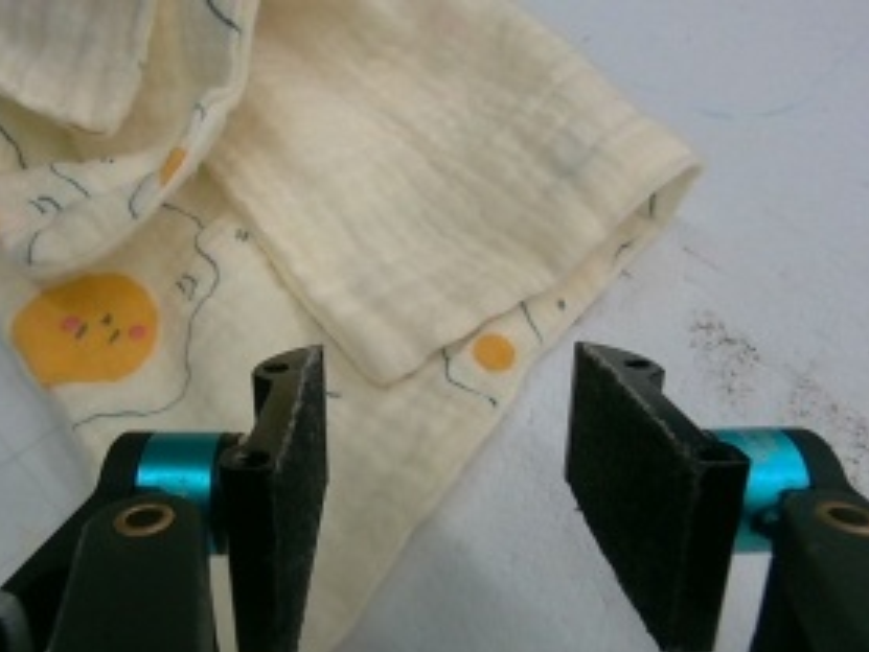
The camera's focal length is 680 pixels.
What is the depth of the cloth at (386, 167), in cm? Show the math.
Actual size ≈ 15.3 cm
Opposite edges: (41, 384), (573, 51)
Size in the image = √((573 − 41)² + (384 − 51)²) = 628 px
Distance = focal length × actual size ÷ size in the image = 680 × 15.3 ÷ 628 = 16.6 cm
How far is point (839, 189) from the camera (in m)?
0.21
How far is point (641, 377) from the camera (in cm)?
8.9
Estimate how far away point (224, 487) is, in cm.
7.3
